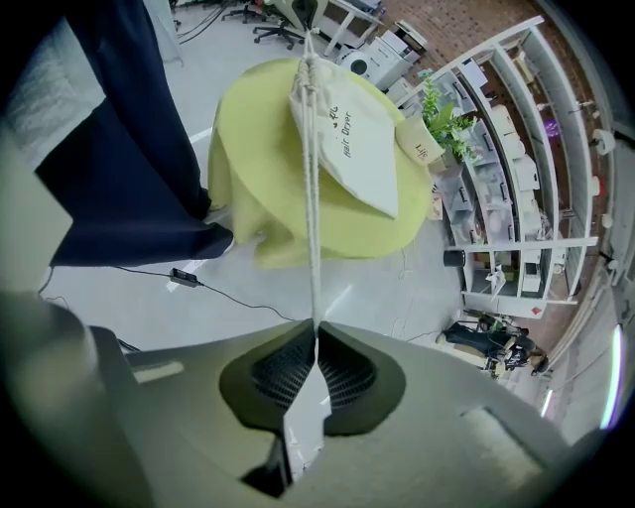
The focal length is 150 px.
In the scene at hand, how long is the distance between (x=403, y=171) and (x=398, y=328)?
4.810 feet

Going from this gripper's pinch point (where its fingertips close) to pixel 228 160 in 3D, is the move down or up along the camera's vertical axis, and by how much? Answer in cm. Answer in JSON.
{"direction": "up", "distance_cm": 16.4}

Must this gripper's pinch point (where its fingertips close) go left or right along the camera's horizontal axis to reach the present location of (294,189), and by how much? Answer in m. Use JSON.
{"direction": "left", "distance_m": 0.022}

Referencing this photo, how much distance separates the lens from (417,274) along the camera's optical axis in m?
1.360

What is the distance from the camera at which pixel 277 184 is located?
0.180m

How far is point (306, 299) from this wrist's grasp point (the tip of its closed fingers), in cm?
82.7

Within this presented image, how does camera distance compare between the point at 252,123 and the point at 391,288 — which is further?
the point at 391,288

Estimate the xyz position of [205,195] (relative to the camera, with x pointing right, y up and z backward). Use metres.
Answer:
(-0.529, 0.246, -0.603)

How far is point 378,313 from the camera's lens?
1.124 meters

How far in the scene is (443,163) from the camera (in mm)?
1177

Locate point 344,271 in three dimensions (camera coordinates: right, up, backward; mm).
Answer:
(192, -164, -1005)

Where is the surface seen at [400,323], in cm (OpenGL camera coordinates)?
(80.6, -73.8, -124.3)

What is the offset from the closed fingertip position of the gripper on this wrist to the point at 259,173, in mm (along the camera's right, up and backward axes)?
(-65, 146, -65)

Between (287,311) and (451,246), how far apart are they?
2297 mm

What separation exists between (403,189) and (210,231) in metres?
0.646

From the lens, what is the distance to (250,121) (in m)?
0.165

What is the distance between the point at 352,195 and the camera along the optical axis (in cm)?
22.5

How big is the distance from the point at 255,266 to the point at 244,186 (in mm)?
691

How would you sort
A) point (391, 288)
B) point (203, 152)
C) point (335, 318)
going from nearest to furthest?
point (203, 152)
point (335, 318)
point (391, 288)

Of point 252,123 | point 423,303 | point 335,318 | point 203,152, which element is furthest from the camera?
point 423,303

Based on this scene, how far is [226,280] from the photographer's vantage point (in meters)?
0.726

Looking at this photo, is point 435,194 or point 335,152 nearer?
point 335,152

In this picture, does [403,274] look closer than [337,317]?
No

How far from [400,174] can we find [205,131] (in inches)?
43.11

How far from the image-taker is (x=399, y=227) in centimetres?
26.6

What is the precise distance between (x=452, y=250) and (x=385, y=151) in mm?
2128

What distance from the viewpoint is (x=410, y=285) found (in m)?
1.304
